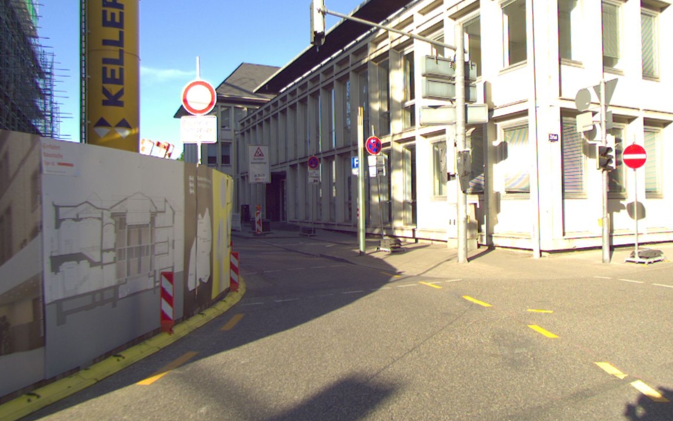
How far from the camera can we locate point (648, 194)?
16112 mm

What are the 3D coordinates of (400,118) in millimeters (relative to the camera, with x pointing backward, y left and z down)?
(-21454, -2648, -3631)

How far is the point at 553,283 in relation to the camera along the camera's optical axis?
9.86 m

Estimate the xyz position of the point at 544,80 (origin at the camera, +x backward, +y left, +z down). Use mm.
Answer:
(-13940, -5588, -3360)

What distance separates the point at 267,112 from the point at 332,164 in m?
11.5

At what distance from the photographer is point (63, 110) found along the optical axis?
1949 inches

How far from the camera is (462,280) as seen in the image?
1063 centimetres

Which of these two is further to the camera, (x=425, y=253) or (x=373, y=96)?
(x=373, y=96)

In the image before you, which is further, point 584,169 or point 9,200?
point 584,169

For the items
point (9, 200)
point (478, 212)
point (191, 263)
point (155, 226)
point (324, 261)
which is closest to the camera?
point (9, 200)

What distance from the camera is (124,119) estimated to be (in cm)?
2348

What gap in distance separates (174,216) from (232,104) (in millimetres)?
44623

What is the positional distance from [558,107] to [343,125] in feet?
46.0

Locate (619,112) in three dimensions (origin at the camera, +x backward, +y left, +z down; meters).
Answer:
(-15.69, -8.51, -2.84)

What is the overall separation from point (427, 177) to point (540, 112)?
6133 millimetres

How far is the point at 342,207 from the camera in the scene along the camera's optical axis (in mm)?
26878

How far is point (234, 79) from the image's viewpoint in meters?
52.7

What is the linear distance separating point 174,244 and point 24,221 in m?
2.38

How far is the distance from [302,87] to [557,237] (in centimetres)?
2135

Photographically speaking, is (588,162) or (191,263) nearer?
(191,263)

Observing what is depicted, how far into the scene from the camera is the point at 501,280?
10.4 meters

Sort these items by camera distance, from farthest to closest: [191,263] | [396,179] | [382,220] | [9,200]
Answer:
[382,220] > [396,179] > [191,263] > [9,200]

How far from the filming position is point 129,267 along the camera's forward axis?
5629 mm
